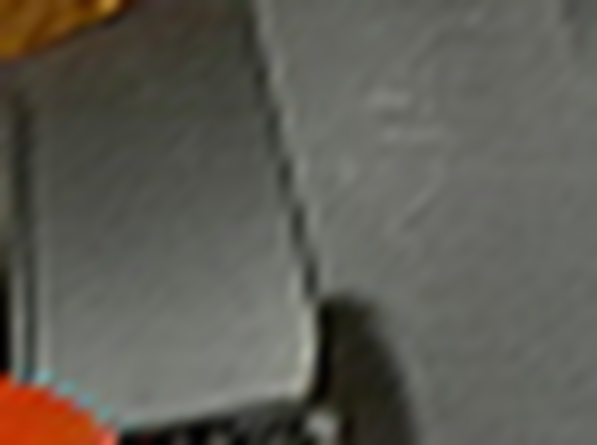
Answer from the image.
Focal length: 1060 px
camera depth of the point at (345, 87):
49.4cm.
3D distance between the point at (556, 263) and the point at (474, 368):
5.3cm.
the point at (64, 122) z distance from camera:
58.9cm.
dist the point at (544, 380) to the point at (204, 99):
21.9cm.
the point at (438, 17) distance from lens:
48.5cm.
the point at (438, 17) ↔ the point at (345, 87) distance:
4.8cm.
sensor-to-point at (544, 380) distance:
45.7cm.
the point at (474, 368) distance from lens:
46.3cm.
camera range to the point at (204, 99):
56.2cm.
